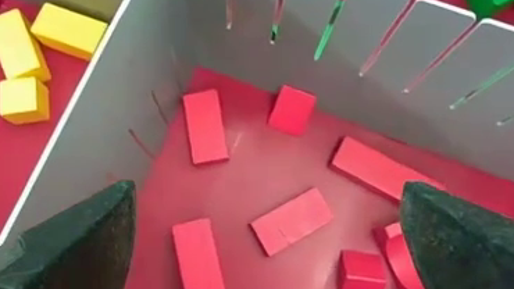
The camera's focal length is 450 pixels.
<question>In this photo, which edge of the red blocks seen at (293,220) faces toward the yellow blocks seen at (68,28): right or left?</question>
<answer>Left.</answer>
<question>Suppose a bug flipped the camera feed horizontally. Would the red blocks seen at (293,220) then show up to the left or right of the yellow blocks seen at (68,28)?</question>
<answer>Left.</answer>
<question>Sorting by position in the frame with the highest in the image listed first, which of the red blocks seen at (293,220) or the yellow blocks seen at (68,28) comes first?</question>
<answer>The yellow blocks.</answer>
